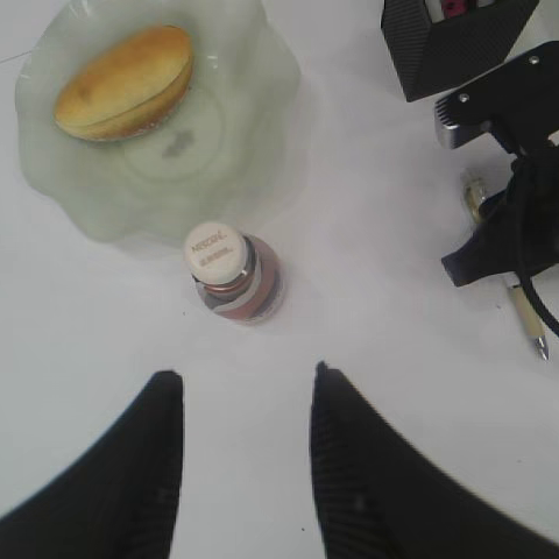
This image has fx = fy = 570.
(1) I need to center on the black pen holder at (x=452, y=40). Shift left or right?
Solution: In the photo, the black pen holder at (x=452, y=40) is found to the right of the gripper.
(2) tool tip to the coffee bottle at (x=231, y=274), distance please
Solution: From the fingertips, the distance to the coffee bottle at (x=231, y=274) comes to 0.173 m.
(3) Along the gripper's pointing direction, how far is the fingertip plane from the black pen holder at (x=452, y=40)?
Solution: The approach-axis offset between the TCP and the black pen holder at (x=452, y=40) is 0.300 m.
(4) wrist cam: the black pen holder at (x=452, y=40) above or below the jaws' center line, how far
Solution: The vertical component of the black pen holder at (x=452, y=40)'s offset from the gripper axis, in the wrist image, is 0.071 m up.
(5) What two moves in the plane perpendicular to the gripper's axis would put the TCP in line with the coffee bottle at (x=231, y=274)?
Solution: The sideways and vertical offset from the gripper's axis to the coffee bottle at (x=231, y=274) is 0.007 m left and 0.039 m down.
